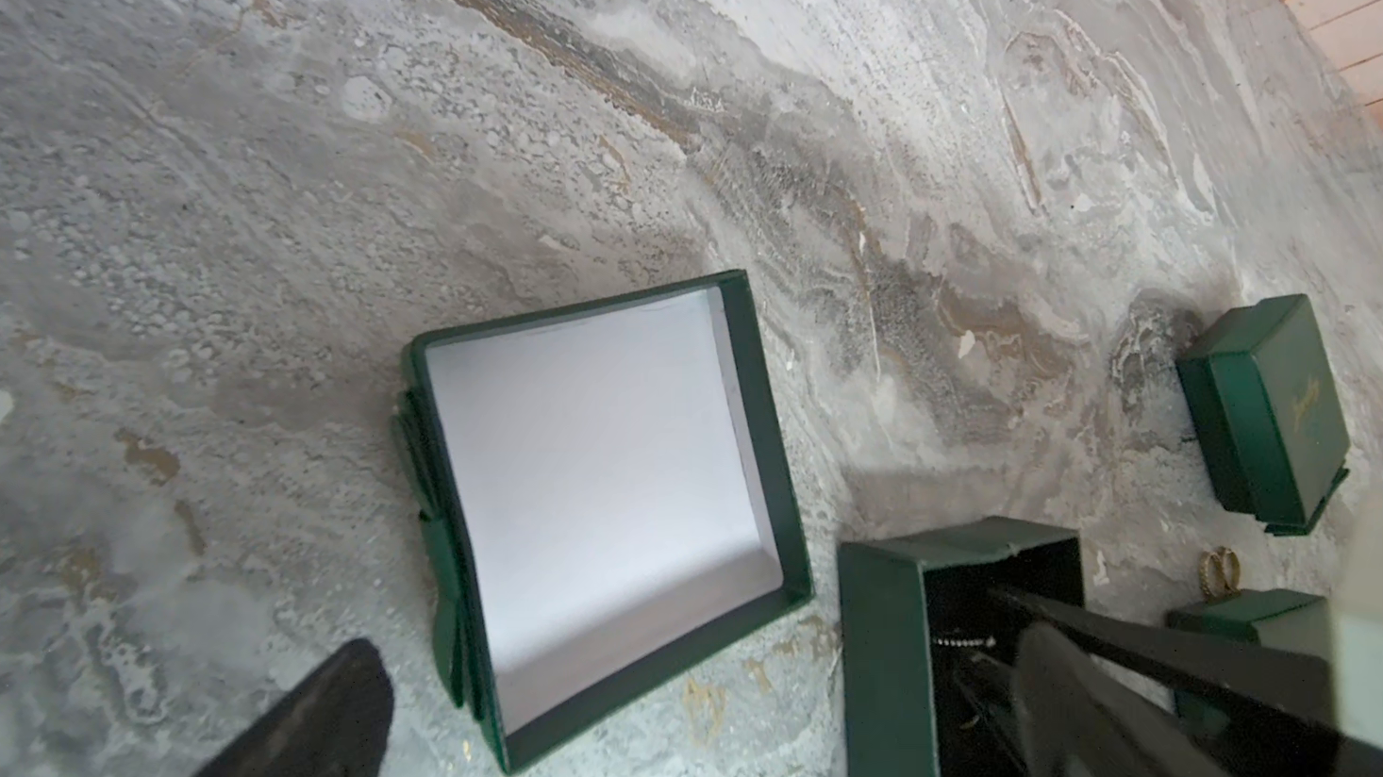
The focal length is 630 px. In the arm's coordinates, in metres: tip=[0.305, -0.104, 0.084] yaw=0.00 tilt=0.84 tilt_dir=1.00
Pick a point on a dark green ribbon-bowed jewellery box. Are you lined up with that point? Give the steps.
Dark green ribbon-bowed jewellery box: pixel (582, 424)
Going straight down, the gripper lands at: (551, 580)
Error right in the image ≈ 0.006 m
Error up in the image ≈ 0.035 m
Image right, in the arm's axes = (cos(yaw), sin(yaw)) = (cos(0.00), sin(0.00)) = (1.000, 0.000)
Image up, in the arm's axes = (-sin(yaw), cos(yaw)) = (0.000, 1.000)
Move = error right × image right + error up × image up = 0.006 × (1.000, 0.000) + 0.035 × (0.000, 1.000) = (0.006, 0.035) m
New position = tip + move = (0.305, -0.104) + (0.006, 0.035) = (0.311, -0.069) m
Distance to move = √(0.006² + 0.035²) = 0.036 m
Lined up (within 0.02 m)? 0.036 ≥ 0.02, so no
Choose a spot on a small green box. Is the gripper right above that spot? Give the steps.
Small green box: pixel (1256, 373)
Going straight down, the gripper lands at: (551, 580)
Error right in the image ≈ 0.322 m
Error up in the image ≈ 0.060 m
Image right, in the arm's axes = (cos(yaw), sin(yaw)) = (cos(0.00), sin(0.00)) = (1.000, 0.000)
Image up, in the arm's axes = (-sin(yaw), cos(yaw)) = (0.000, 1.000)
Move = error right × image right + error up × image up = 0.322 × (1.000, 0.000) + 0.060 × (0.000, 1.000) = (0.322, 0.060) m
New position = tip + move = (0.305, -0.104) + (0.322, 0.060) = (0.627, -0.044) m
Distance to move = √(0.322² + 0.060²) = 0.328 m
Lined up (within 0.02 m)? 0.328 ≥ 0.02, so no
